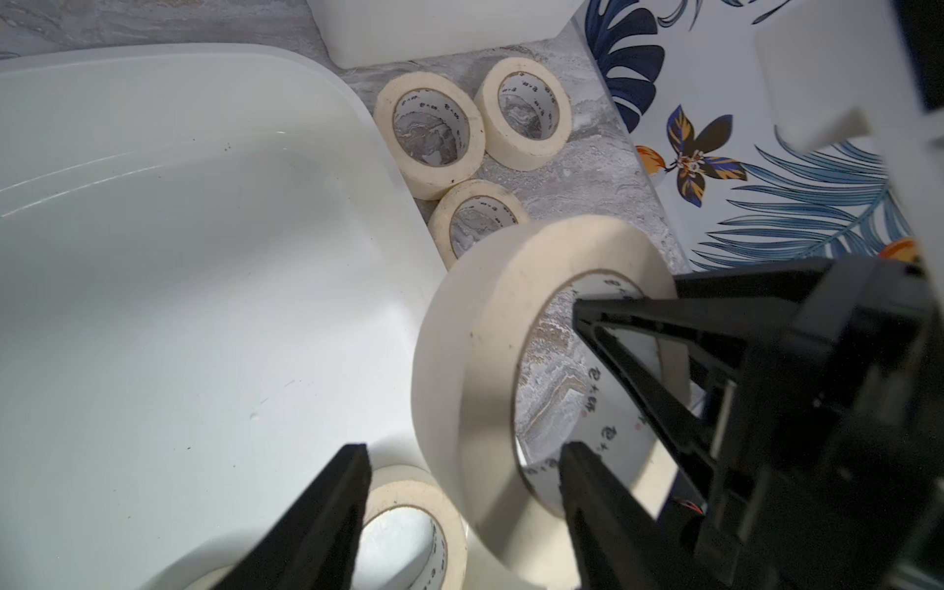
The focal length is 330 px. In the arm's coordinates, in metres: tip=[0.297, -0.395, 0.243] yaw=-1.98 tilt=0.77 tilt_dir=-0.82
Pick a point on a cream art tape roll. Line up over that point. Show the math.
Cream art tape roll: pixel (418, 97)
Spot straight below the gripper: (464, 463)
Offset right in the image ≈ 0.022 m (as if seen from straight overhead; perspective puts the point's pixel left of the landing spot)
Offset up in the image ≈ 0.272 m
Image right, in the arm's axes = (cos(yaw), sin(yaw)) = (cos(-1.98), sin(-1.98)) = (-0.398, -0.917)
Image up, in the arm's axes = (-sin(yaw), cos(yaw)) = (0.917, -0.398)
Move = offset right × image right + offset up × image up = 0.022 × (-0.398, -0.917) + 0.272 × (0.917, -0.398) = (0.241, -0.128) m
New position = tip + move = (0.297, -0.395) + (0.241, -0.128) = (0.538, -0.523) m
Distance to move = √(0.241² + (-0.128)²) = 0.273 m
Lined up already (within 0.02 m)? 0.273 ≥ 0.02, so no
